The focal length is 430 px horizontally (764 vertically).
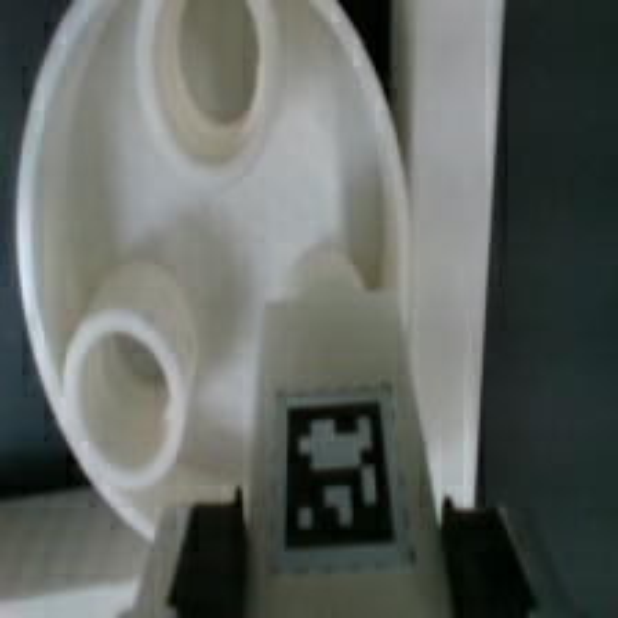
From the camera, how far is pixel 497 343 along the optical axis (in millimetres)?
157

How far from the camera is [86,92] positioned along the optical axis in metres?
0.12

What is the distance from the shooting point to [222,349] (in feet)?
0.47

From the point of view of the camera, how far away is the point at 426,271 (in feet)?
0.39

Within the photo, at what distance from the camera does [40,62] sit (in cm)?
12.7

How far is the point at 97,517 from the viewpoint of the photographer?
15.5cm

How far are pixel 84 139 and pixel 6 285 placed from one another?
4.4cm

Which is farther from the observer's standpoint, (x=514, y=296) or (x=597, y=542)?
(x=597, y=542)

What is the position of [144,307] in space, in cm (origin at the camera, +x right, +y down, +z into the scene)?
(-4.7, 0.1, 12.3)

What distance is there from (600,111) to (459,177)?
0.06 metres

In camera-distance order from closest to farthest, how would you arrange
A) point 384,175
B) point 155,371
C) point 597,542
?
point 384,175
point 155,371
point 597,542

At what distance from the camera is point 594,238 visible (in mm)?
150

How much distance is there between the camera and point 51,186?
120 mm

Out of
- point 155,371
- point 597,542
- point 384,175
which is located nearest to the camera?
point 384,175

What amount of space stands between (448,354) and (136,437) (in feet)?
0.32

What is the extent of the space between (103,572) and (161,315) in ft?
0.18

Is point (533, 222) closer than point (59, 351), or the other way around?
point (59, 351)

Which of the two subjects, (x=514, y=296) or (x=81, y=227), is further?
(x=514, y=296)

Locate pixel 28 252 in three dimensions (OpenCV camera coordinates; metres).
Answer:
(-0.075, -0.008, 0.115)

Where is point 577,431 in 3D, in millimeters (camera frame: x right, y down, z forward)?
(102, 28, 168)

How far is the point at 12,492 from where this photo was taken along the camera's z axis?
162mm

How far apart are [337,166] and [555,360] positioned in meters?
0.09

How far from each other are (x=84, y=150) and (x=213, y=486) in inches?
2.88
